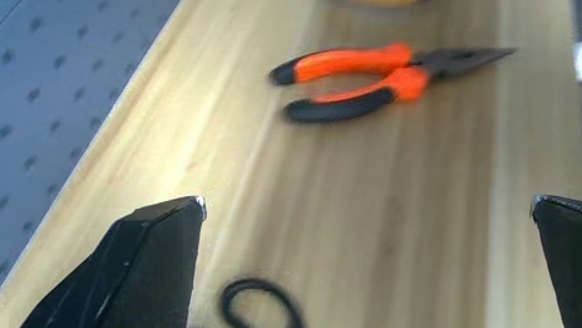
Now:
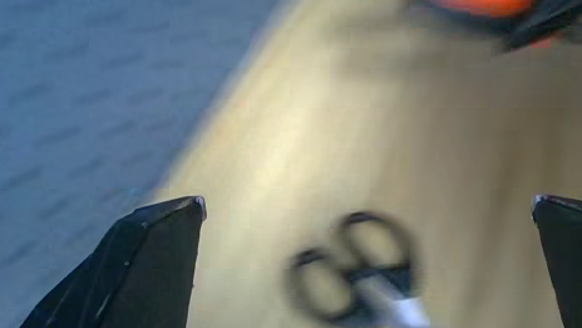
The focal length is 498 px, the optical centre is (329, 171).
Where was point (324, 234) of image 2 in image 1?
[205, 311]
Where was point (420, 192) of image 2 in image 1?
[305, 253]
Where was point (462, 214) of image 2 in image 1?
[348, 273]
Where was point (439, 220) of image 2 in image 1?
[325, 282]
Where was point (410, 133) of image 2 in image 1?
[291, 188]
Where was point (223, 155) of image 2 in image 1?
[87, 228]
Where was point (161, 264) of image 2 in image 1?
on the gripper
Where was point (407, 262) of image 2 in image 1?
out of view
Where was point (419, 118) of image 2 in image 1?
[300, 170]
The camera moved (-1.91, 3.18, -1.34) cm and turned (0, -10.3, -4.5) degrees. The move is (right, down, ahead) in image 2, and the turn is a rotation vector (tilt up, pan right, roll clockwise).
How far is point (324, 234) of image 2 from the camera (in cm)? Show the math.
In image 1: (205, 311)
Lens distortion: small
With the camera's turn undone = (205, 311) rotated by (0, 10.3, 4.5) degrees = (287, 300)
Parallax in y = 300 − 234 = 66 px
Pixels from centre = 300 − 171 = 129 px
Depth = (focal length × move down − pixels from centre × move ahead) / parallax = (498 × 3.18 − 129 × (-1.34)) / 66 = (1583.64 − (-172.86)) / 66 = 1756.5 / 66 = 26.6 cm
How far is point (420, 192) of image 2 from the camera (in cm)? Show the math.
In image 1: (305, 253)
Lens distortion: small
With the camera's turn undone = (305, 253) rotated by (0, 10.3, 4.5) degrees = (388, 255)
Parallax in y = 255 − 192 = 63 px
Pixels from centre = 255 − 171 = 84 px
Depth = (focal length × move down − pixels from centre × move ahead) / parallax = (498 × 3.18 − 84 × (-1.34)) / 63 = (1583.64 − (-112.56)) / 63 = 1696.2 / 63 = 26.9 cm
